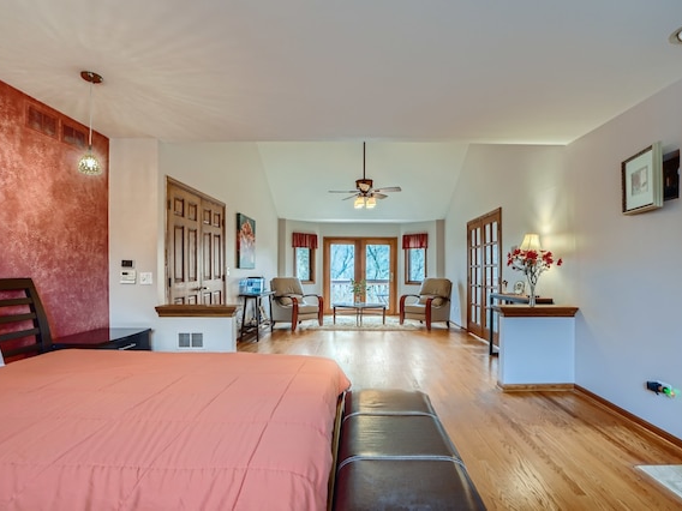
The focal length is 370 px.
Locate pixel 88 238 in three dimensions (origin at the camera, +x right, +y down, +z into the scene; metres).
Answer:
(-2.10, -0.15, 3.16)

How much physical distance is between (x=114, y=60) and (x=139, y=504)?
2.26 meters

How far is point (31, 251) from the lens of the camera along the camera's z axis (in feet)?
8.70

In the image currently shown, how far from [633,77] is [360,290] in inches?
271

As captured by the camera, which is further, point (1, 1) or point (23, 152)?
point (23, 152)

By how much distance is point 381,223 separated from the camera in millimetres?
9320

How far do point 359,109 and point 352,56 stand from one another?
2.37 ft

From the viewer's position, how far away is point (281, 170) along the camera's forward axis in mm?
7424

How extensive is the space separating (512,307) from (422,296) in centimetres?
400

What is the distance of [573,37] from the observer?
1.87 m

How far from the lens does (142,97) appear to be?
2.63m

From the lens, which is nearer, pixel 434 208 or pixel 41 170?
pixel 41 170

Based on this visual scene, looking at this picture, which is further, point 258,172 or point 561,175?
point 258,172

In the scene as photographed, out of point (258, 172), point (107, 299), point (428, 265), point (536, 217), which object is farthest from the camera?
point (428, 265)

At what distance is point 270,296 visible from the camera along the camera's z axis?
6995 millimetres

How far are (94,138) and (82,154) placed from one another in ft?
0.69

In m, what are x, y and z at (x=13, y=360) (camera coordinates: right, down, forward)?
(-2.16, 0.70, 2.53)

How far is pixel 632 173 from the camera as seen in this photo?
2664mm

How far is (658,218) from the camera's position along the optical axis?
2.47 meters

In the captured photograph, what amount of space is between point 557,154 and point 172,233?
406 centimetres

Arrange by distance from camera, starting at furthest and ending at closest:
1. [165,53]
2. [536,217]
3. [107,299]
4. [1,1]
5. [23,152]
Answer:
1. [536,217]
2. [107,299]
3. [23,152]
4. [165,53]
5. [1,1]

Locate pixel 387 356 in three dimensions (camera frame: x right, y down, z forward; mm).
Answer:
(603, 1310, 4754)

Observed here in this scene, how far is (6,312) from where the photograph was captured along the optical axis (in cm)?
249
